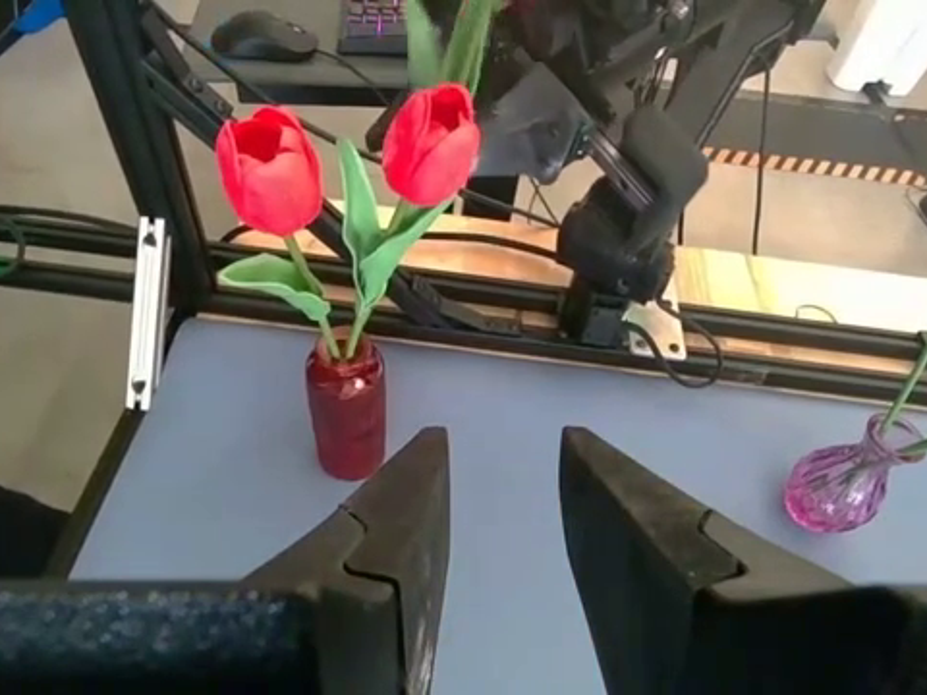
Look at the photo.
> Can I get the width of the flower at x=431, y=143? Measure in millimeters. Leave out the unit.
37
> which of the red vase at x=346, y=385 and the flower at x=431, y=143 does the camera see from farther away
red vase
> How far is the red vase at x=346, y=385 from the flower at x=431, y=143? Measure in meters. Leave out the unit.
0.19
